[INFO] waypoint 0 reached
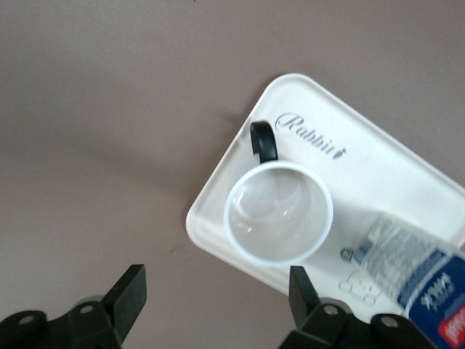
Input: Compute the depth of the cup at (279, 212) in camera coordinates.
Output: approx. 12.9 inches
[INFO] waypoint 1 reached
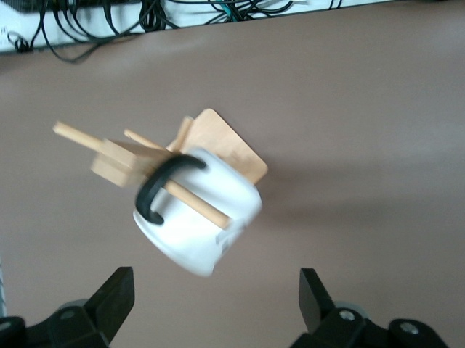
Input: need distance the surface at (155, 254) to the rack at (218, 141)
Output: approx. 9.9 inches
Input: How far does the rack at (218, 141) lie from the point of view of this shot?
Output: approx. 20.4 inches
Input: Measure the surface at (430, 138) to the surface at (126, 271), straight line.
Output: approx. 21.4 inches
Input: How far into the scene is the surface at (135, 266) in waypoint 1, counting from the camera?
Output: approx. 21.8 inches
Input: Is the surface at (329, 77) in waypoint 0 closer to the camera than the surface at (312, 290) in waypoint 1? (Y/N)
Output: N
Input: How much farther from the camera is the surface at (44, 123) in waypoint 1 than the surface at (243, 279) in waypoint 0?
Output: 8.4 inches
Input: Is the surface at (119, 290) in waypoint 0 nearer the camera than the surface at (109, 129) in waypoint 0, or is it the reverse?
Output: the surface at (119, 290) in waypoint 0
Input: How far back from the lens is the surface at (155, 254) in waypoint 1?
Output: approx. 21.6 inches
